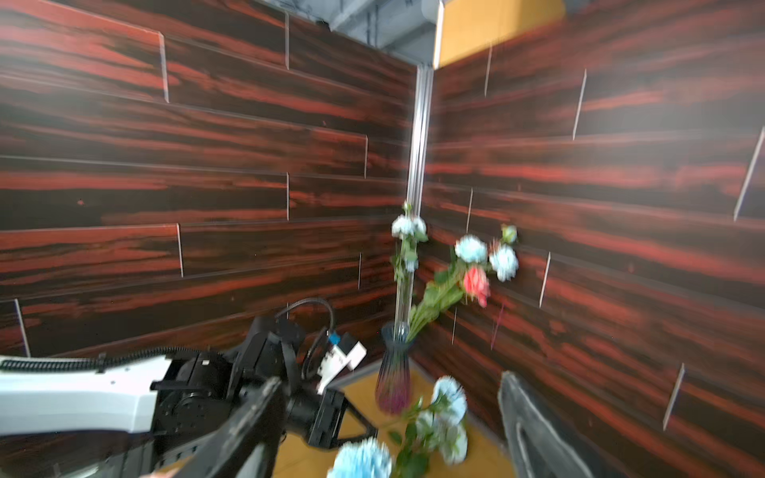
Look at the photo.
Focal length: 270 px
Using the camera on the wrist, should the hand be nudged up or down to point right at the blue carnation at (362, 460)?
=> Down.
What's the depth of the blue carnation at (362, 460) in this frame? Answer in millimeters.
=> ~288 mm.
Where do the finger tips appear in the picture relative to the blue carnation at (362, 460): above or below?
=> Above.
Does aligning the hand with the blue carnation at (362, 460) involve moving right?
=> No.
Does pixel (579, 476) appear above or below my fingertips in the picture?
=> Below.
